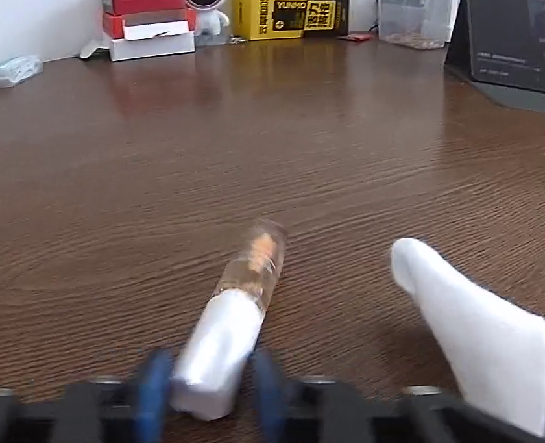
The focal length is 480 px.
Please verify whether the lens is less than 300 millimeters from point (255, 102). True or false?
False.
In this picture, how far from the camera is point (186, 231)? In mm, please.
Approximately 250 millimeters.
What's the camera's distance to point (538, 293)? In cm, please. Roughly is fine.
Approximately 22 centimeters.
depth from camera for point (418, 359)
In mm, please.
Approximately 179 millimeters.
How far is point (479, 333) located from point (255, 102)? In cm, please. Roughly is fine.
Approximately 35 centimeters.
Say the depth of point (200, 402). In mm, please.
Approximately 135 millimeters.
